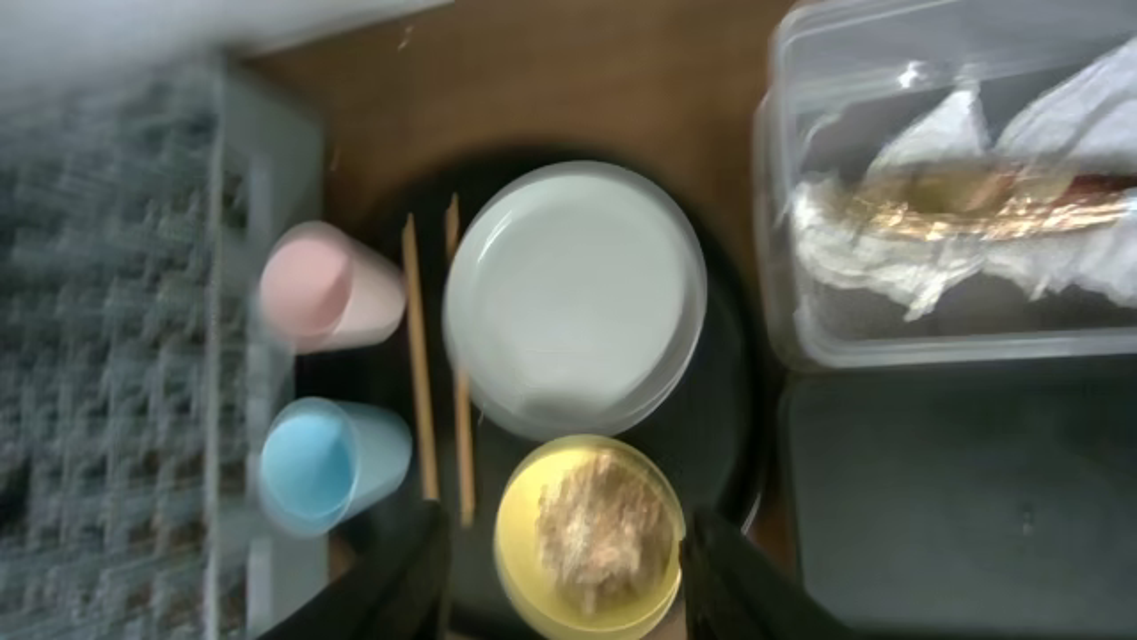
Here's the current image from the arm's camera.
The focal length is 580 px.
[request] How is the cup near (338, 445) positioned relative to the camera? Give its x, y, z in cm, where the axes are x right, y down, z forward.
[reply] (-15.8, 8.9, 40.3)
